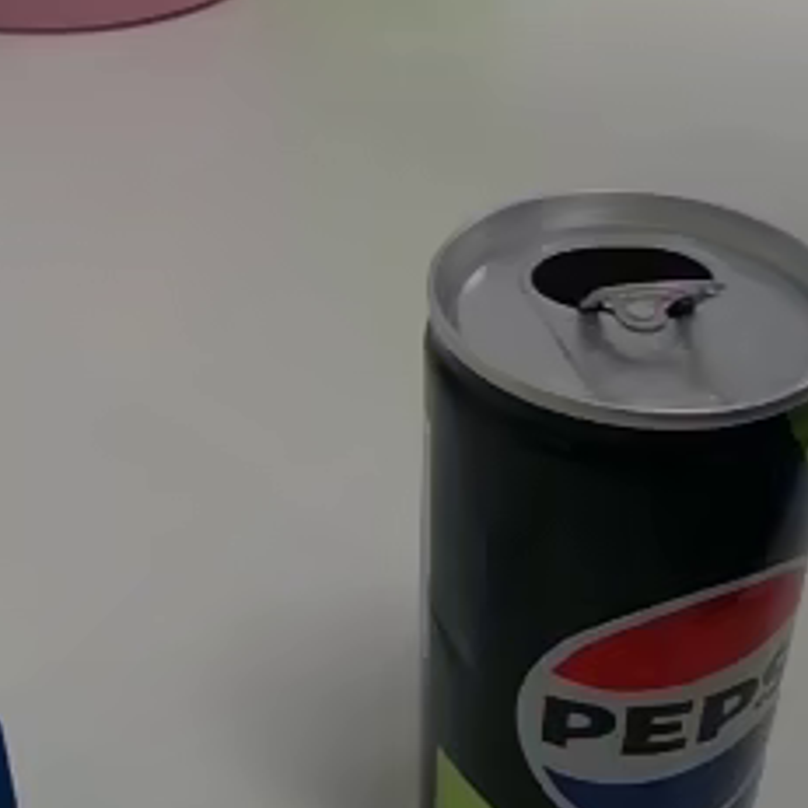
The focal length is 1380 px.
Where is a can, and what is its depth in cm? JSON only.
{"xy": [627, 463], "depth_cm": 15.1}
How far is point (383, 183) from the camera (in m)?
0.413
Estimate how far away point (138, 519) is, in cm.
28.0
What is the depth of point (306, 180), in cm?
41.3
